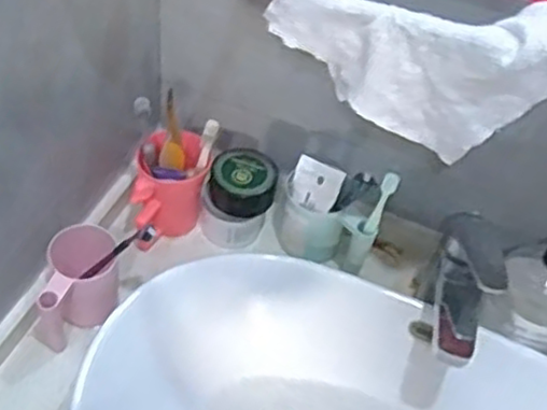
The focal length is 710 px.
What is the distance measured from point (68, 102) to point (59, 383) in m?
0.305

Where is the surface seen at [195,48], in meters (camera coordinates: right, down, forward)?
(-0.095, -0.188, 0.847)

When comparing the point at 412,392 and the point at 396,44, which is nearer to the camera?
the point at 396,44

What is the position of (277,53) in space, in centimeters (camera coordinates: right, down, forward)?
(0.0, -17.0, 81.1)

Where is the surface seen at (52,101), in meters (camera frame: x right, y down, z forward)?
(-0.220, -0.102, 0.676)

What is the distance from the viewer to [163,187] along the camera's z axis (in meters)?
0.828

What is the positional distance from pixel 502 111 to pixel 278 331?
13.20 inches

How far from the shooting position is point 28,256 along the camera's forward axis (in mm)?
745

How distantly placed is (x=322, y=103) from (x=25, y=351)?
430 millimetres

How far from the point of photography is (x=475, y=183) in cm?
81.4

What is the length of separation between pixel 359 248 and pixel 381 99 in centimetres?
24.5

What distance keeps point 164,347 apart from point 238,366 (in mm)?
91

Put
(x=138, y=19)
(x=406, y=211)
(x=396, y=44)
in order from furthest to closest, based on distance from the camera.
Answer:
(x=406, y=211)
(x=138, y=19)
(x=396, y=44)

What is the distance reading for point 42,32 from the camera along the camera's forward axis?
0.616m

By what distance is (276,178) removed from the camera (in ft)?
2.791

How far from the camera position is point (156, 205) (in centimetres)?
83.8

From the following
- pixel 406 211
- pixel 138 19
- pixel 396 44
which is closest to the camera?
pixel 396 44

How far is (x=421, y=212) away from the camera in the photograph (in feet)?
2.810

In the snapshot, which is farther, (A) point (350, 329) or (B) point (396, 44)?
(A) point (350, 329)

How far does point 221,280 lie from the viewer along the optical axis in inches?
30.54

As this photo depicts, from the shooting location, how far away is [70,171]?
0.767 metres

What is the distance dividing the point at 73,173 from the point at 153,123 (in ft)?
0.538
